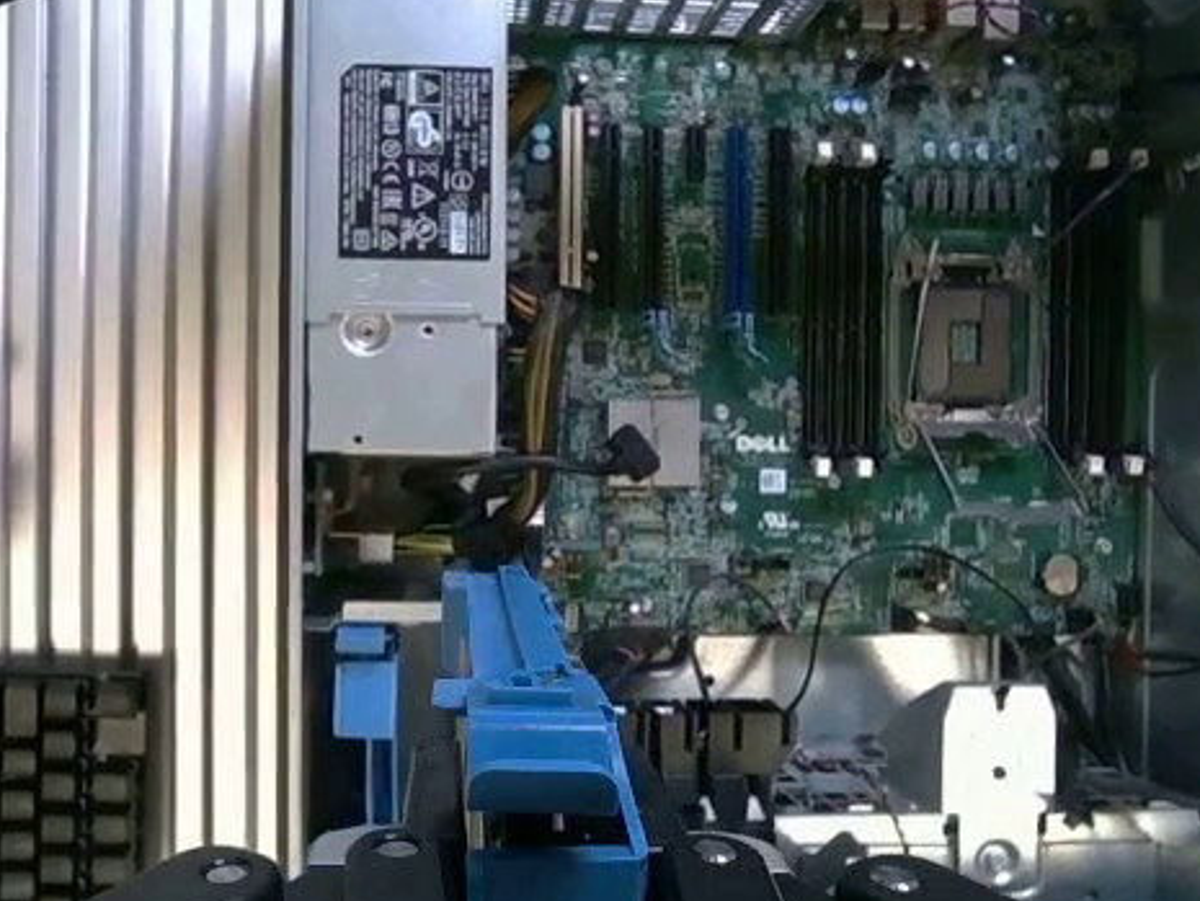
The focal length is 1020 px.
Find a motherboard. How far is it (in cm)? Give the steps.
Location: (842, 303)
Edge pixels: (821, 37), (833, 574)
Size in the image = √((833 - 821)² + (574 - 37)²) = 537 px
Real size ≈ 26.3 cm
Distance from the camera = focal length × real size / size in the image = 1020 × 26.3 / 537 = 50.0 cm
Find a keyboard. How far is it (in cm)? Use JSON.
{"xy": [3, 806], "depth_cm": 46.5}
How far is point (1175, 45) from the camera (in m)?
0.48
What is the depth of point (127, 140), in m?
0.50
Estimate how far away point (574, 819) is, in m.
0.12
